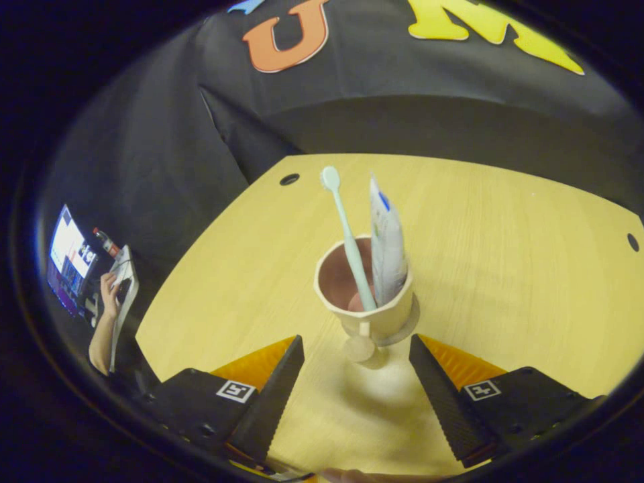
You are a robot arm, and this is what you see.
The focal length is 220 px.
the coaster seen at (x=411, y=322) z-depth = 18.6 centimetres
the desk seen at (x=530, y=268) depth (from camera) = 15.9 centimetres
est. distance the spot at pixel (x=274, y=135) to the spot at pixel (x=488, y=113) = 50.1 centimetres
depth reading for the spot at pixel (x=213, y=339) = 25.5 centimetres
